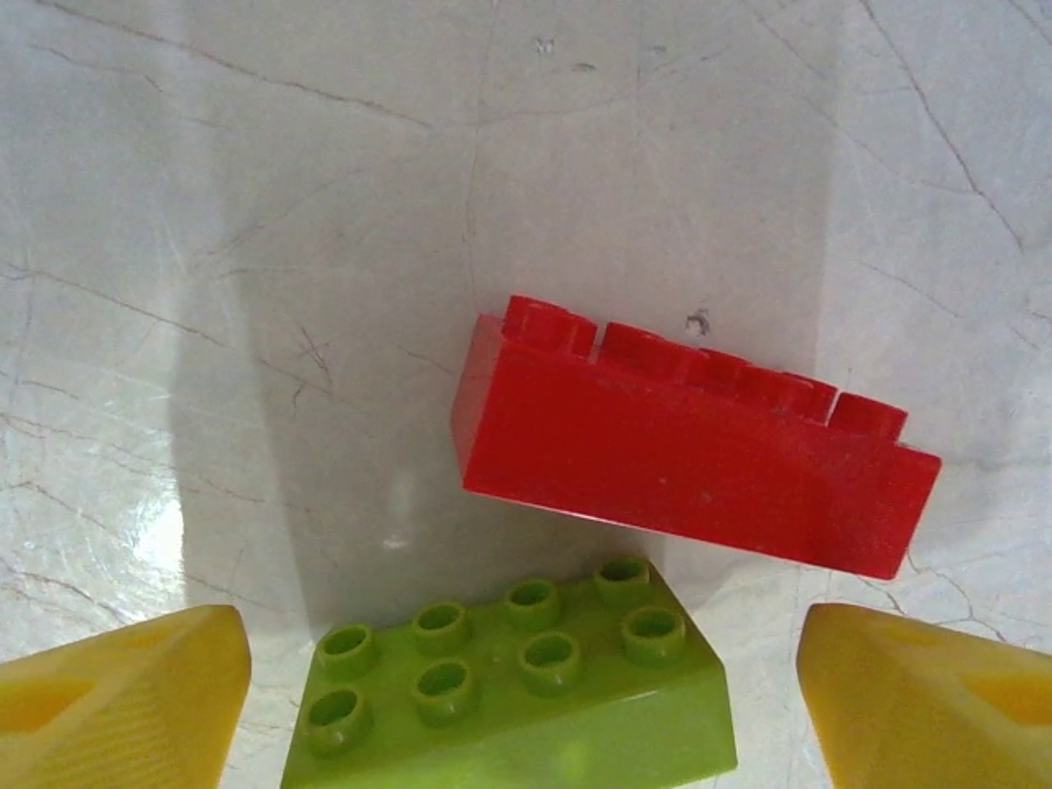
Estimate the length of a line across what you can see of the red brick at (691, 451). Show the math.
True span ≈ 2.7 cm
Edge pixels: (669, 532), (720, 352)
Span in the image = sqrt((720 - 669)^2 + (532 - 352)^2) = 187 px
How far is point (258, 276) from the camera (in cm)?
9.8
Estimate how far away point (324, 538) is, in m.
0.110
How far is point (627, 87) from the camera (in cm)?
10.0
